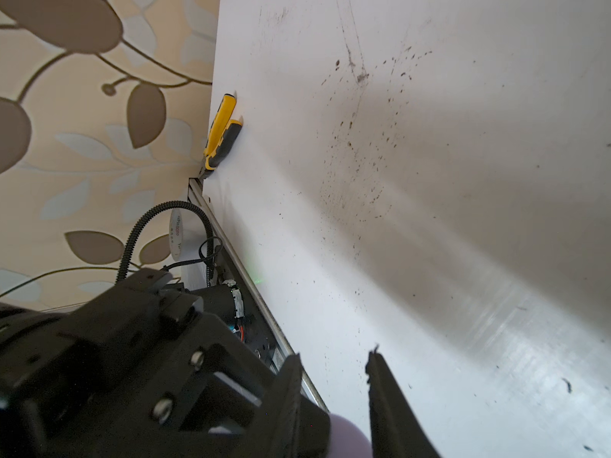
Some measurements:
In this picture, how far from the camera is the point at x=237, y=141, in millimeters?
378 millimeters

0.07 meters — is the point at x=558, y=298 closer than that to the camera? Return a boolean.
false

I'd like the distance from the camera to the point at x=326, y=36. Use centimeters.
21.3 centimeters

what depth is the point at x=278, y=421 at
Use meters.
0.065 meters

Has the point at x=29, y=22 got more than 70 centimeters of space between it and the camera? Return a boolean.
false

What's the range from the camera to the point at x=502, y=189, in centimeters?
11.8 centimeters

